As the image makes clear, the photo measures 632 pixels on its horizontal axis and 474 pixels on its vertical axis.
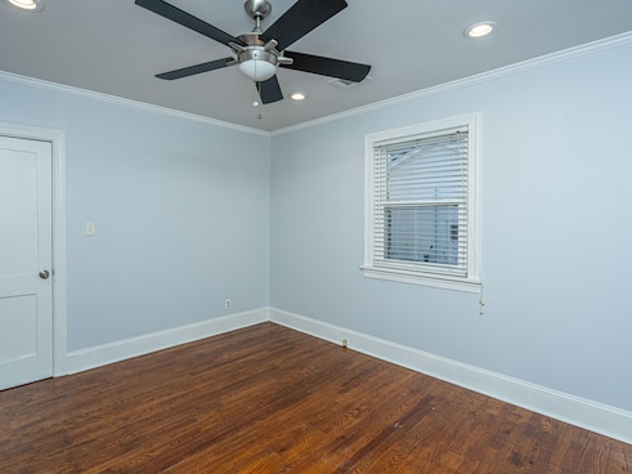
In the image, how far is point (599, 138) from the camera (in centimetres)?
252

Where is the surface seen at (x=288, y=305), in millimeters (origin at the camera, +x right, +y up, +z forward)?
(-375, -899, 4630)

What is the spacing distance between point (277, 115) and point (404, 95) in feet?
4.62

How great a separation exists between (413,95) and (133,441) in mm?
3565

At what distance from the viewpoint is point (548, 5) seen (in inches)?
78.5

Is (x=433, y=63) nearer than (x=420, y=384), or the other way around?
(x=433, y=63)

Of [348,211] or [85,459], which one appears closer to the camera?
[85,459]

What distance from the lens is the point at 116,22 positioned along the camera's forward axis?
1981 millimetres

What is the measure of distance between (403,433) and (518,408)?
101 cm

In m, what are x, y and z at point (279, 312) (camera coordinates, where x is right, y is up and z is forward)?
(-0.50, -1.01, 4.73)

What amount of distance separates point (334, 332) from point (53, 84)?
373cm

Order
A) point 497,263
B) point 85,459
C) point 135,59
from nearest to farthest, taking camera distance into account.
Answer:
point 85,459
point 135,59
point 497,263

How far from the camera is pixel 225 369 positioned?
131 inches

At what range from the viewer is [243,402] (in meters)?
2.77

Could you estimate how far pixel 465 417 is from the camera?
269cm

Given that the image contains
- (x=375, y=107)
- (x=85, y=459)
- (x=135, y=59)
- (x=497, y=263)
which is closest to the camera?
(x=85, y=459)

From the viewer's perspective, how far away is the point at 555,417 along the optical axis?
8.93 feet

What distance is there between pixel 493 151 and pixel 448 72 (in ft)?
2.43

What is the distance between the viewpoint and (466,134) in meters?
3.10

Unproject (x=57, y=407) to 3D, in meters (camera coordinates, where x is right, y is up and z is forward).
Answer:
(-1.98, -1.30, 2.57)

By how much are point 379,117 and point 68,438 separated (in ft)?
12.1

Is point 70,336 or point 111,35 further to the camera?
point 70,336

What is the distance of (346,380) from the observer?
3.19 metres
